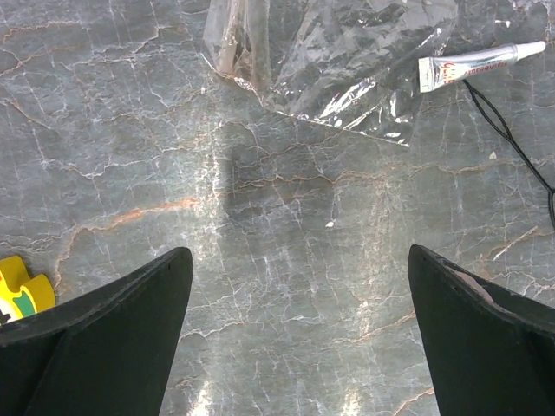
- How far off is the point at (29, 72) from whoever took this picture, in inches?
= 8.4
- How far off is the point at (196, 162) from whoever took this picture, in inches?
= 8.7
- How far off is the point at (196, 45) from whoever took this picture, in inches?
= 8.2
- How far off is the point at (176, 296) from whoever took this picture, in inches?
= 5.2
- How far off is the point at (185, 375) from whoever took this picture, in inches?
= 9.9
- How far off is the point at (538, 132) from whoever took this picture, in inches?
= 8.4
